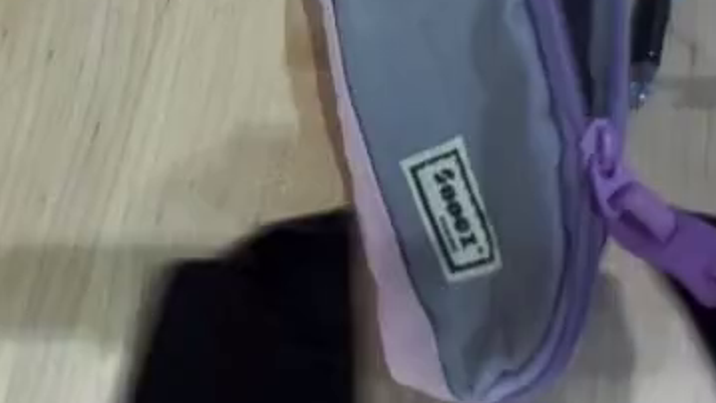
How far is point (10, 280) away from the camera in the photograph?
23.3cm

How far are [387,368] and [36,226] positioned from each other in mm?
127

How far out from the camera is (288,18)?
270mm

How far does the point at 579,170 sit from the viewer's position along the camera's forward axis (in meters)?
0.182

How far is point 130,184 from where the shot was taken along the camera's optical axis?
0.247 meters

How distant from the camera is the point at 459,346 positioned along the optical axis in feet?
0.718

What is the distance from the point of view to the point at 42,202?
24.0cm

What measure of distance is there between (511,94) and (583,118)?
1.9 cm

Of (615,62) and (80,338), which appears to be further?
(80,338)

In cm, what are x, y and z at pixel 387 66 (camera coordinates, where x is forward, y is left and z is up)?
(21.9, -0.9, 4.1)

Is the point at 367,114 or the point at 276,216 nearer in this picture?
the point at 367,114

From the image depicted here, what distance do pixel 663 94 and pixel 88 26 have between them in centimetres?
22.6

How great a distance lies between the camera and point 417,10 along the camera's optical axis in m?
0.208

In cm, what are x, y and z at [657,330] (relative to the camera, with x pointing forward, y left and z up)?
(27.8, -11.2, -4.8)

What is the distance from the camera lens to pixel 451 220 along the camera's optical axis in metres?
0.211

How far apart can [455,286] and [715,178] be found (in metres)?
0.145

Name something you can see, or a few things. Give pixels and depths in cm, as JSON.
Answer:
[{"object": "bag", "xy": [453, 110], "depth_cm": 20.4}]
